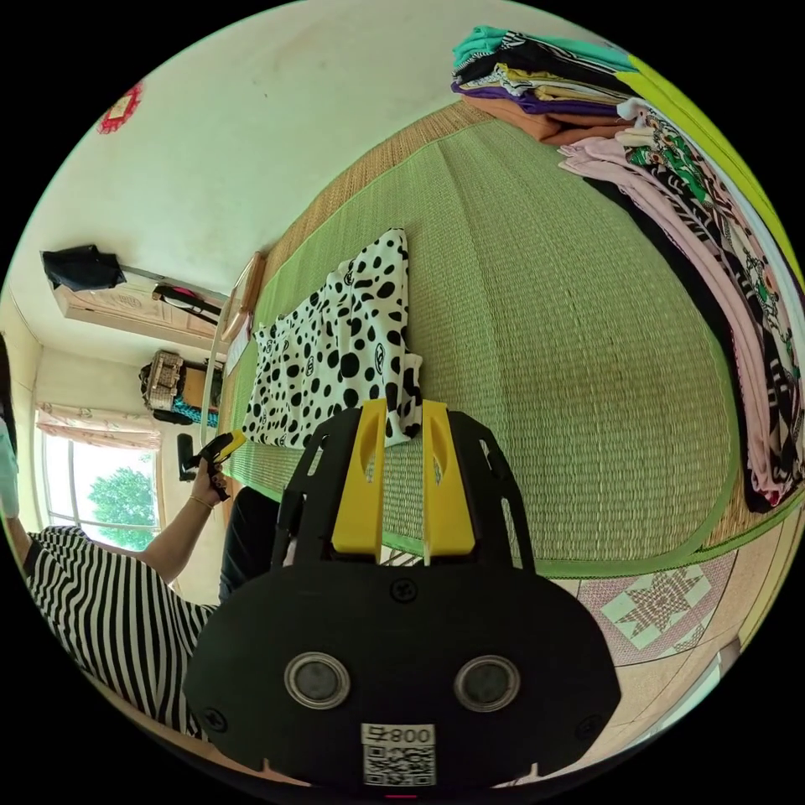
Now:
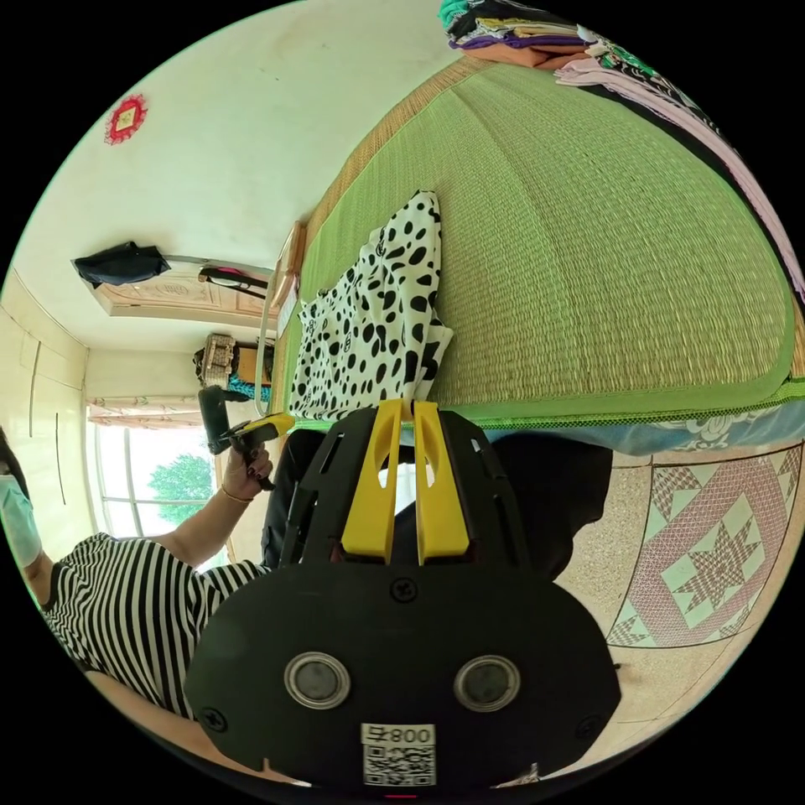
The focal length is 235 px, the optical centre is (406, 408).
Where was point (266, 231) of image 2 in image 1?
[225, 256]
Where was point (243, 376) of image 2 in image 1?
[188, 399]
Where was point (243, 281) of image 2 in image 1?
[196, 304]
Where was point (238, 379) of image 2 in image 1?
[183, 402]
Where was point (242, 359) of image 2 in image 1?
[188, 380]
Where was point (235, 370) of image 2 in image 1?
[180, 391]
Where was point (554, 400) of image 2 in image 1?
hidden
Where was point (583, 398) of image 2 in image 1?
hidden
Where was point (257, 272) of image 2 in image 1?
[211, 296]
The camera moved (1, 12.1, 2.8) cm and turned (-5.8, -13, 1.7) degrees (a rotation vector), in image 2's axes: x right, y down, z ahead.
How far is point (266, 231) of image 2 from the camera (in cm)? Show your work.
Same point in image 1: (225, 256)
Lens distortion: too large to triangulate
Depth ~ 94.9 cm
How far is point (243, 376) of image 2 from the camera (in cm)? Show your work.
Same point in image 1: (188, 399)
Lens distortion: too large to triangulate
Depth ~ 237.2 cm
